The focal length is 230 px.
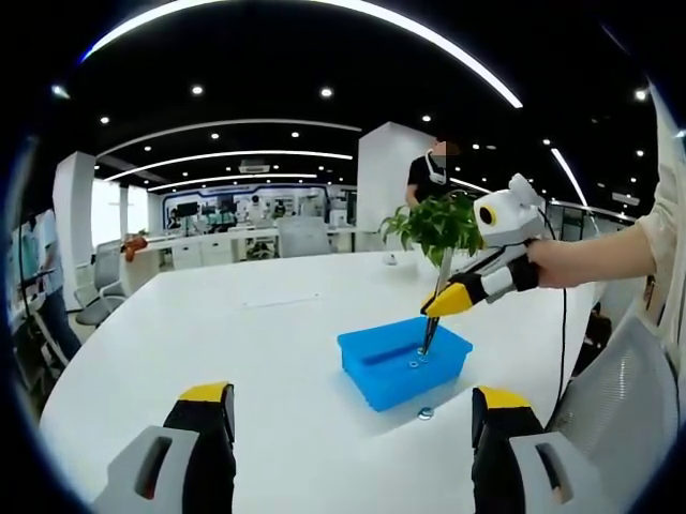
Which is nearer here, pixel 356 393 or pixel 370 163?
pixel 356 393

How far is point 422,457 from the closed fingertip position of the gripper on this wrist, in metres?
0.15

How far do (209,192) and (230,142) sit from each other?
57.43 inches

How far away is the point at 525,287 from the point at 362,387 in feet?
0.78

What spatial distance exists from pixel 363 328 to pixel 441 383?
0.675 ft

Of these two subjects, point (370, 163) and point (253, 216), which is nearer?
point (370, 163)

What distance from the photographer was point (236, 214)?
4.47 metres

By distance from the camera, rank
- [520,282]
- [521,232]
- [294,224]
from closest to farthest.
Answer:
[521,232] < [520,282] < [294,224]

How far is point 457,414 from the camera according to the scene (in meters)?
0.23

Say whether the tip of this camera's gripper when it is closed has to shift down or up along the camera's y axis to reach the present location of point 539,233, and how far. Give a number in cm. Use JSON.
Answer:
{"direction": "up", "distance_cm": 11.0}

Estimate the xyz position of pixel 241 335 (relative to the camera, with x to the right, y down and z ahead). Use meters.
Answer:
(-0.223, 0.112, 0.395)

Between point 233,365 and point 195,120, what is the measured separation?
3.98 m

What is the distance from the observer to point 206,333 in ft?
1.25

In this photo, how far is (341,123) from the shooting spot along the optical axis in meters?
3.16

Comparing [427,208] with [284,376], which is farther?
[427,208]

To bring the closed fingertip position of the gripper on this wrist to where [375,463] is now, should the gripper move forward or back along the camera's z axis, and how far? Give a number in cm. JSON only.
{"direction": "forward", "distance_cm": 5.5}

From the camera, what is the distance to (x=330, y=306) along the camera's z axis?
554mm

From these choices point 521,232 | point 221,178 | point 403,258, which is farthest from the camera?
point 221,178

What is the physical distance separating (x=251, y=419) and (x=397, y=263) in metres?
0.91

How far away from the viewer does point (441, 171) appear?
1.55 meters

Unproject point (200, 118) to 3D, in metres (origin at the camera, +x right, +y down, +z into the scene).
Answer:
(-2.393, -2.491, 2.208)

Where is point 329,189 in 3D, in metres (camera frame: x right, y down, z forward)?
(-0.596, -2.078, 4.924)

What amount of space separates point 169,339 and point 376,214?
10.334 ft

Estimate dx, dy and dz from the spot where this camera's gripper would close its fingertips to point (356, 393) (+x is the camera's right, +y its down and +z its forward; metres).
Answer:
(-0.002, 0.095, 0.160)

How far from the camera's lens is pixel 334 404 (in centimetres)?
25.4

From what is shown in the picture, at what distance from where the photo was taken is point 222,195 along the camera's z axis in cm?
431.2

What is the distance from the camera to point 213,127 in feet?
8.76
